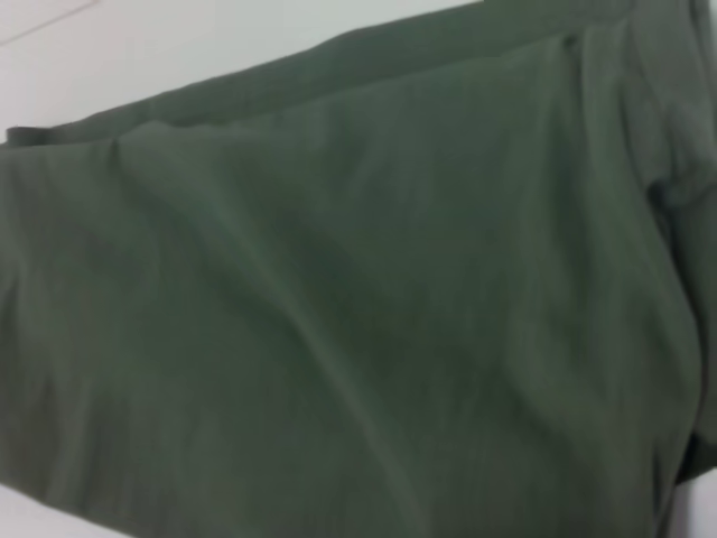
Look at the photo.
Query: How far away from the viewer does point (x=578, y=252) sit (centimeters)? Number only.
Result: 22.2
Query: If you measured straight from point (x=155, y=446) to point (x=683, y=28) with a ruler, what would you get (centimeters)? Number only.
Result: 26.9
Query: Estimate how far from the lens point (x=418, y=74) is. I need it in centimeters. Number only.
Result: 28.4
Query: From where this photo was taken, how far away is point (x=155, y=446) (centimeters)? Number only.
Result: 31.1
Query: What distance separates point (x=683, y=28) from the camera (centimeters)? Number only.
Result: 22.2
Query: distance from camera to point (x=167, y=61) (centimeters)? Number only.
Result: 39.7
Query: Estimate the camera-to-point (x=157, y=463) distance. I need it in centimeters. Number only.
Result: 30.7
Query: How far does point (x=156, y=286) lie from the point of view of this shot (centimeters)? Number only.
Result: 34.3
